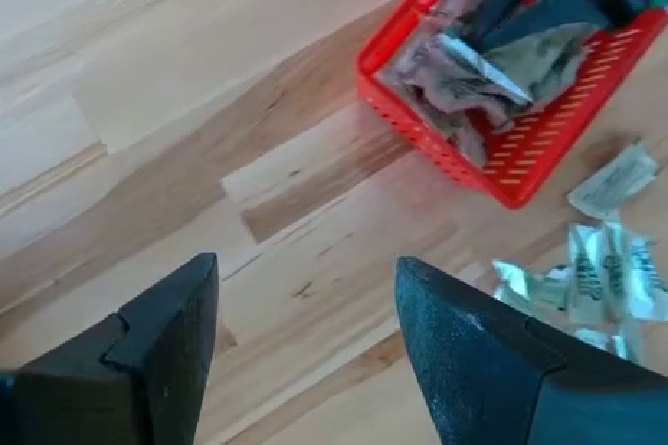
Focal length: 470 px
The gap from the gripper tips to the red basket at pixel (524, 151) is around 19.5 centimetres.
